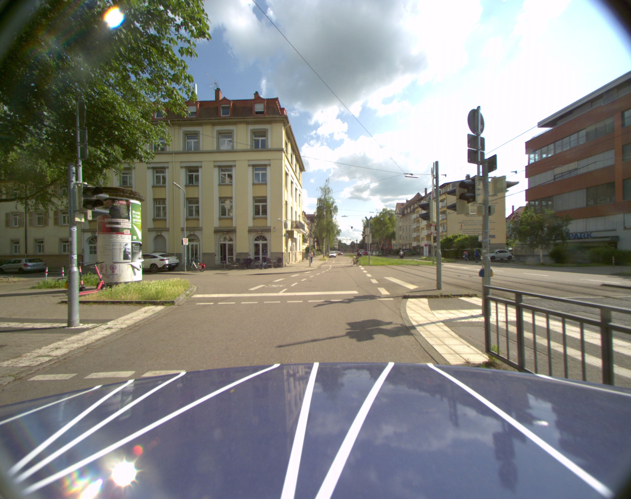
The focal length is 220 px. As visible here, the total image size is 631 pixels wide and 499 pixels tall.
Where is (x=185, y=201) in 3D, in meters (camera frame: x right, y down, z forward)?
(-14.14, -5.40, 23.88)

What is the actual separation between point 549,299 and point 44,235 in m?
42.2

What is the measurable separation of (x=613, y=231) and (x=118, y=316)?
161 ft

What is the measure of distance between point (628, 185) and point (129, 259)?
49959 millimetres

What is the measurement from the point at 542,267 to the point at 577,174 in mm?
24384

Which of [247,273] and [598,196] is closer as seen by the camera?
[247,273]

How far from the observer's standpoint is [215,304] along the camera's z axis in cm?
739

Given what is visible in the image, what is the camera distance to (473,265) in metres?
25.8

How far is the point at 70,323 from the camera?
5.39 m

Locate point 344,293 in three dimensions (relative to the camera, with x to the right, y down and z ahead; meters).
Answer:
(1.10, 1.66, 8.87)

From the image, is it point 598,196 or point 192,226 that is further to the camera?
point 598,196

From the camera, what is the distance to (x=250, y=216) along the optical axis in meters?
22.9

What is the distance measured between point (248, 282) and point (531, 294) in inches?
502

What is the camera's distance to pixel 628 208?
26955 mm

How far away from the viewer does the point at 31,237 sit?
82.7 feet

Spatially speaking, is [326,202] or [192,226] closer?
[192,226]

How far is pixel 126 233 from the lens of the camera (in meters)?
9.21

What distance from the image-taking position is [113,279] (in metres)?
8.90

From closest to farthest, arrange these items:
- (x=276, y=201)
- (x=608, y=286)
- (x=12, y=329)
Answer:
1. (x=12, y=329)
2. (x=608, y=286)
3. (x=276, y=201)

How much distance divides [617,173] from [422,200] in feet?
134

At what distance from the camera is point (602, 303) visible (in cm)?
679

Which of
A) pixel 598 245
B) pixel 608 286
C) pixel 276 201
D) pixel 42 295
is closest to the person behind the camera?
pixel 42 295

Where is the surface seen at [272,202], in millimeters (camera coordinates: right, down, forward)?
(-4539, -5059, 22701)
